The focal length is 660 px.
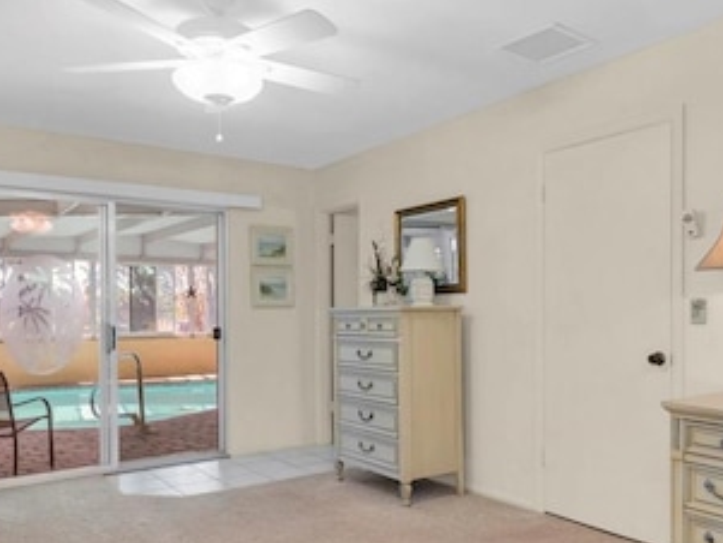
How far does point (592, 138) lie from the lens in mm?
3417

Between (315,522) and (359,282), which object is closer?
(315,522)

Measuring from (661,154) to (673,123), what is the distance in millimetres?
145

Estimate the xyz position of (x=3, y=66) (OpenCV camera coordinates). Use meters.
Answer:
(-1.77, -1.01, 3.46)

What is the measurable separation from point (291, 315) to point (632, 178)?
3.16m

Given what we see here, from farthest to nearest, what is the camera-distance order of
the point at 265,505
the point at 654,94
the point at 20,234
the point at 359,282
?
1. the point at 359,282
2. the point at 20,234
3. the point at 265,505
4. the point at 654,94

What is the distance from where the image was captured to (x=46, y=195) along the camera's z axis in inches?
182

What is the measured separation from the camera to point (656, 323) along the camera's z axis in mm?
3065

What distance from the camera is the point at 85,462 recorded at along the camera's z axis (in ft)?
15.8

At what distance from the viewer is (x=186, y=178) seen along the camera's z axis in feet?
16.9

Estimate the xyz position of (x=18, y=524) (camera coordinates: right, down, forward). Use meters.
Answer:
(-1.83, 1.37, 3.54)

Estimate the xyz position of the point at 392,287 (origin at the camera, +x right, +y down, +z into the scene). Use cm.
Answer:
(22, 12, 462)

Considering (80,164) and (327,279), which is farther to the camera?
(327,279)

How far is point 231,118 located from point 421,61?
153cm

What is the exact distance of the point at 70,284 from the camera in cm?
471

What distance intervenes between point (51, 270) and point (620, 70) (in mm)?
3809

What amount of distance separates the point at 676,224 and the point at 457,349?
1602mm

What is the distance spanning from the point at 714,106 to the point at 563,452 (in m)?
1.87

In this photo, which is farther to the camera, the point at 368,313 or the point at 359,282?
the point at 359,282

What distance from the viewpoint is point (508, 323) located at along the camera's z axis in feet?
12.9

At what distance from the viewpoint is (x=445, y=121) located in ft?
14.5

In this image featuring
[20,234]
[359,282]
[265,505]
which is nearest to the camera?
[265,505]

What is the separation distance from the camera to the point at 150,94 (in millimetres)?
3896
